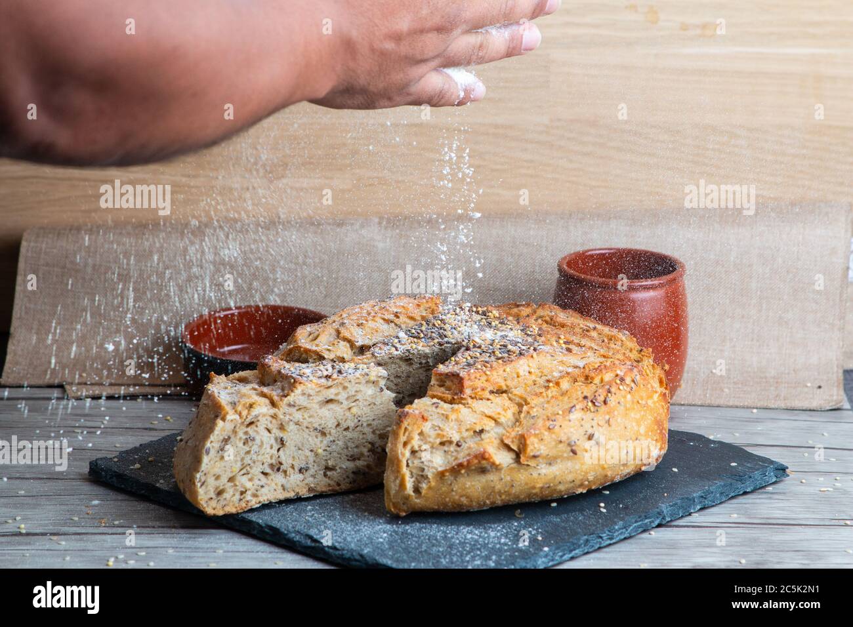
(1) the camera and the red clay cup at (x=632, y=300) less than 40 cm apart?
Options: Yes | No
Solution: No
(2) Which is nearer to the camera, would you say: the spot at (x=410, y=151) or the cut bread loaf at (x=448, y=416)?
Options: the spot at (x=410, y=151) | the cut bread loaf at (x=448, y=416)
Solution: the cut bread loaf at (x=448, y=416)
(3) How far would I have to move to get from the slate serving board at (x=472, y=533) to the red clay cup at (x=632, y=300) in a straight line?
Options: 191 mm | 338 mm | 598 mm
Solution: 191 mm
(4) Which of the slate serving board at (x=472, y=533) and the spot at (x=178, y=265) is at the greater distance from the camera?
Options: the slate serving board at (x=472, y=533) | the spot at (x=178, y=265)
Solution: the spot at (x=178, y=265)
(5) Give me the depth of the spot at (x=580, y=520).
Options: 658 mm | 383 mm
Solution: 658 mm
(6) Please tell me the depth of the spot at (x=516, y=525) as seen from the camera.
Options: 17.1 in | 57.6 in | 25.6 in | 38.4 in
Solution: 25.6 in
